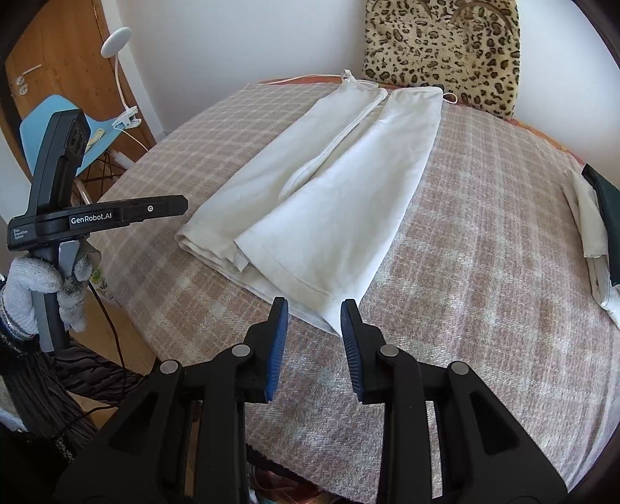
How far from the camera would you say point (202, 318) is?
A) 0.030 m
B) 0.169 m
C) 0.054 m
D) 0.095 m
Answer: B
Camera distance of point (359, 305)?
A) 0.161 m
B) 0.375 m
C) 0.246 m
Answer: A
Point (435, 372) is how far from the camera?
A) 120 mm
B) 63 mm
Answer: B
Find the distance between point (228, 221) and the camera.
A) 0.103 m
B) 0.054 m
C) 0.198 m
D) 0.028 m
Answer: C
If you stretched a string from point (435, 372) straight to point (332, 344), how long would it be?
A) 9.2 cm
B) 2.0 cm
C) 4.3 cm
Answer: A
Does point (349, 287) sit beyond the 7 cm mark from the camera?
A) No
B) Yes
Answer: B
